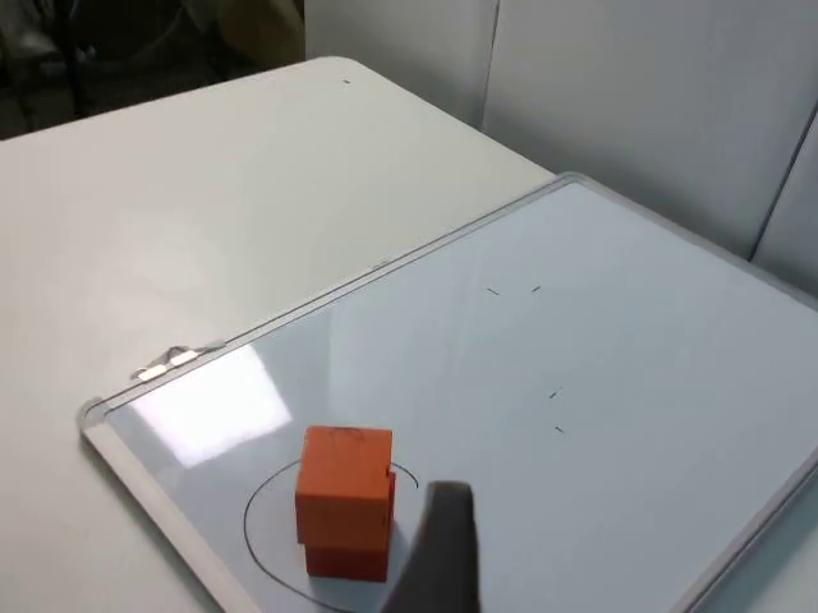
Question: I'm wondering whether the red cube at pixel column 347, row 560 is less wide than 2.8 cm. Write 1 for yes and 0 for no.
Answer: 0

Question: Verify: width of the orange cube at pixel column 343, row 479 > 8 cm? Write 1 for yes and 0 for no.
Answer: 0

